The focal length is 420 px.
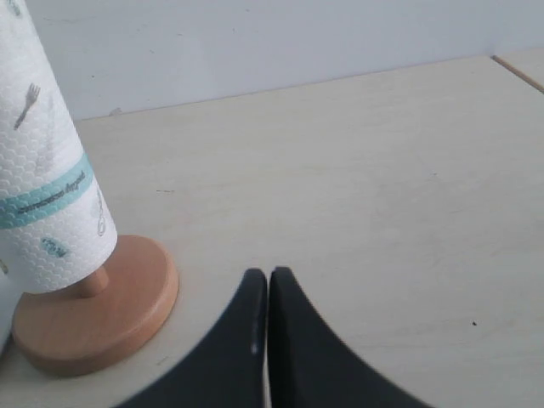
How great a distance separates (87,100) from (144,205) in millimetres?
307

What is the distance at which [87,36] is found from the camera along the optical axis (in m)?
0.614

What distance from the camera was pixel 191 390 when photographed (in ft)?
0.204

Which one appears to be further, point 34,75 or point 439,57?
point 439,57

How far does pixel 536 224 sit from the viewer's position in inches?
13.75

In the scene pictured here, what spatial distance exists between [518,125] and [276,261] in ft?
1.072

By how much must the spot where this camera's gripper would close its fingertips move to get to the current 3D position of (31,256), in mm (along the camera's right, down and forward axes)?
(-145, 10, 136)

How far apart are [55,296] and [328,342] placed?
0.317m

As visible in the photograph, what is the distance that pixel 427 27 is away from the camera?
2.082ft

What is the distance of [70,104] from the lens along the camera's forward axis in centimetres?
67.5

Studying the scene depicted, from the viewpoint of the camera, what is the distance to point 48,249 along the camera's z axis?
10.11 inches

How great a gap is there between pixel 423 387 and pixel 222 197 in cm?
26.5

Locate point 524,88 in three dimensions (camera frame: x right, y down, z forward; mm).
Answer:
(327, -127, 547)

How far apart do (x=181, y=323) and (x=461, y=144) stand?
1.138ft

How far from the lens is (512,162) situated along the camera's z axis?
42.3cm

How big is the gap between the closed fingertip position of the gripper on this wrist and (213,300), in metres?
0.227

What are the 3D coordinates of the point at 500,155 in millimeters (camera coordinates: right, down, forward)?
(236, -32, 436)

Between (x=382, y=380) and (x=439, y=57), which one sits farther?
(x=439, y=57)

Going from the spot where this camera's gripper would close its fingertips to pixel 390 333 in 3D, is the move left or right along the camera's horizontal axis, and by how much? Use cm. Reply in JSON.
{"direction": "right", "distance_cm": 8.2}

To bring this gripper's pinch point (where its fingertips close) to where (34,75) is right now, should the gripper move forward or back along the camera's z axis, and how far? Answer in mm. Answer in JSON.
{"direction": "forward", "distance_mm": 94}

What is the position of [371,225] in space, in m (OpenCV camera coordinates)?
(0.090, 0.035, 0.378)

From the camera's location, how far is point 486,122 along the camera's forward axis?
0.493 metres

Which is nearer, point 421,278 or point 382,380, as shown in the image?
point 382,380

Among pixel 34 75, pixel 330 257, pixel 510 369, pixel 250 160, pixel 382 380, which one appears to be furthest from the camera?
pixel 250 160

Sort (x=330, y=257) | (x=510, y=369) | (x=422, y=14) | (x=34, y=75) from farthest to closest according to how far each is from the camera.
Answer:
(x=422, y=14) → (x=330, y=257) → (x=510, y=369) → (x=34, y=75)

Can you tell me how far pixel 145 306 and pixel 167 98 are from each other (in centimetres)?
44.0

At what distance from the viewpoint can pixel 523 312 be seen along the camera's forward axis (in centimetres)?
28.6
